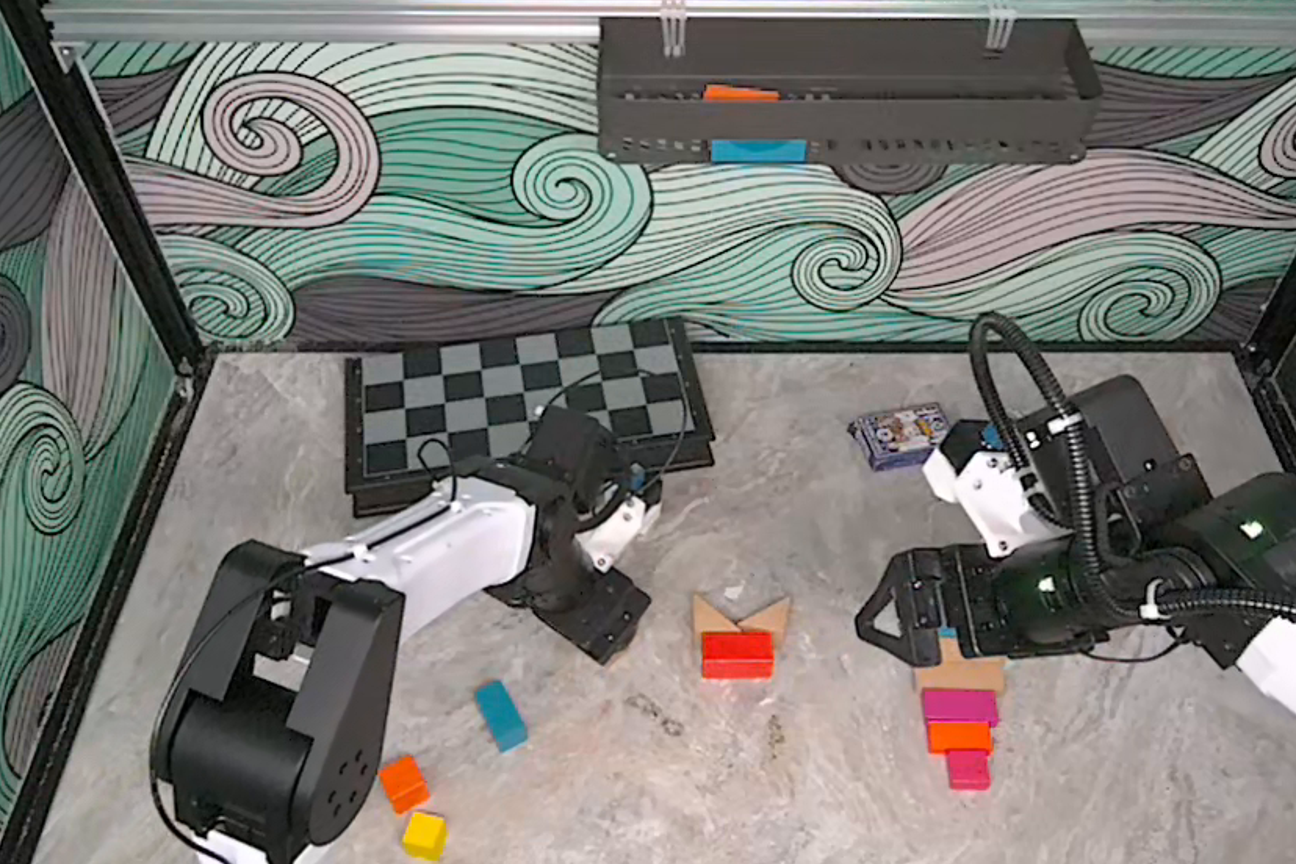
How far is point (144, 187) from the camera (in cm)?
112.1
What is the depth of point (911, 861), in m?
0.881
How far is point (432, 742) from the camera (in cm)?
95.2
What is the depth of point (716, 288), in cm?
121.5
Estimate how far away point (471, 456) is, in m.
1.093
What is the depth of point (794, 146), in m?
0.905
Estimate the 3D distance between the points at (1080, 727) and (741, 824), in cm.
30.1
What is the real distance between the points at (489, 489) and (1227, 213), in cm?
85.3
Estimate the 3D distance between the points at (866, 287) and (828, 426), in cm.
16.9
